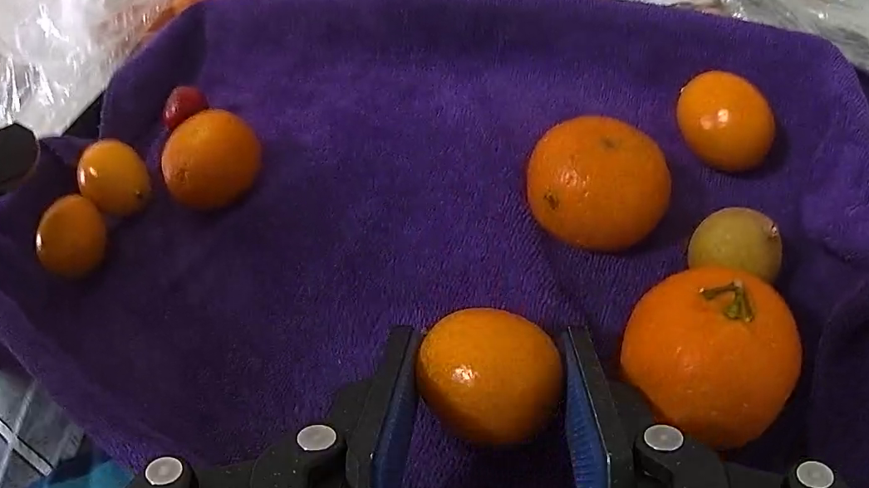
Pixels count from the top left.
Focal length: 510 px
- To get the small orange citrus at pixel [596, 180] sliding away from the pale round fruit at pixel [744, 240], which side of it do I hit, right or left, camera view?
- right
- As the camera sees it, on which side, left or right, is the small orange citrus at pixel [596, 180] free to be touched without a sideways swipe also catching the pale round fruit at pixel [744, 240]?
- left
